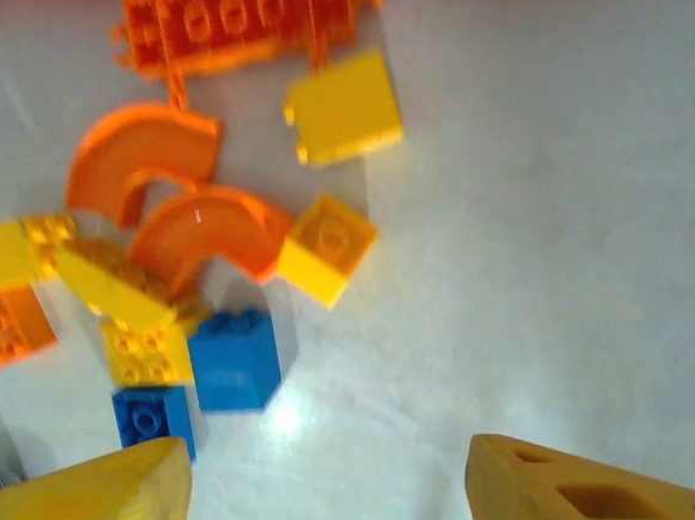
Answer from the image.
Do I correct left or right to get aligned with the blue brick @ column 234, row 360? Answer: Left
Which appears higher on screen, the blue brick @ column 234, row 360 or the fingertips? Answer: The blue brick @ column 234, row 360
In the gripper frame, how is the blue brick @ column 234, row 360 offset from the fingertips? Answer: 0.040 m left, then 0.054 m down, then 0.110 m forward
